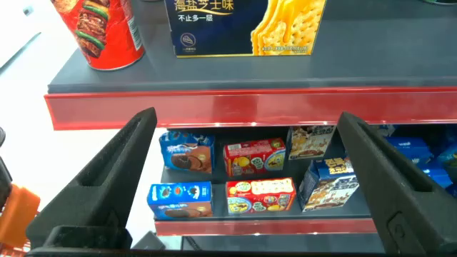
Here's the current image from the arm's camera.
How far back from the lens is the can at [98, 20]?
21.0 centimeters

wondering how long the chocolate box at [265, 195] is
13.9 centimeters

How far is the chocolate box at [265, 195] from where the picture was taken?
48.1 centimeters

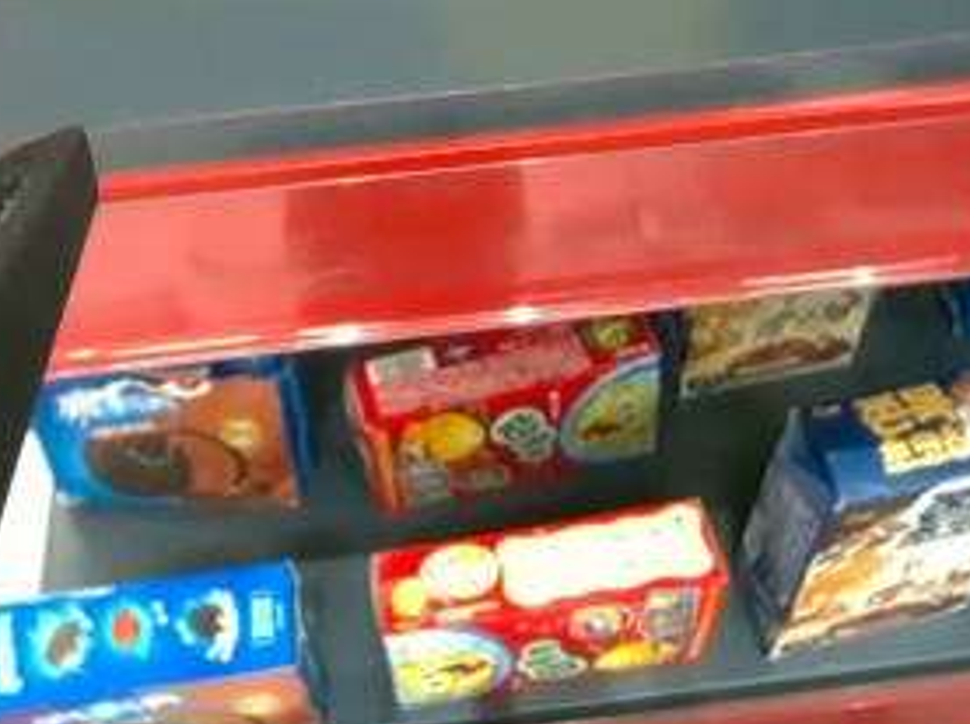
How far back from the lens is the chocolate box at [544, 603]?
46.1 centimeters

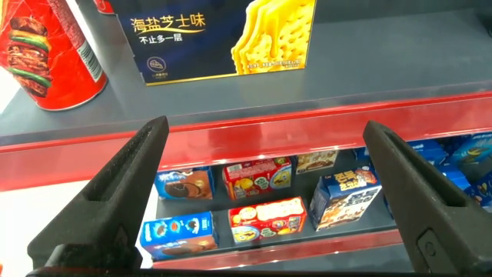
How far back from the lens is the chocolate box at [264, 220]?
45.9 centimeters

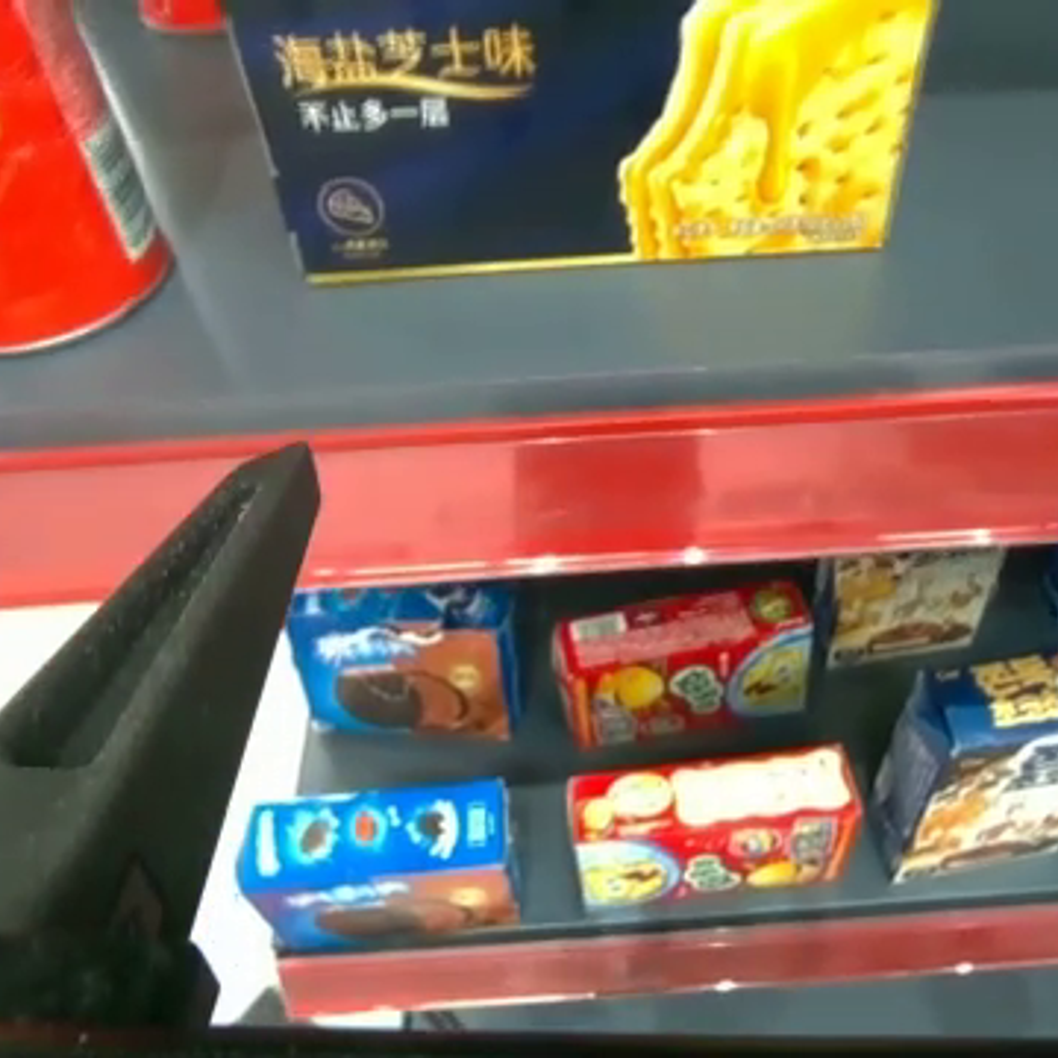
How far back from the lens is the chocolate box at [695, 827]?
46.9 centimeters

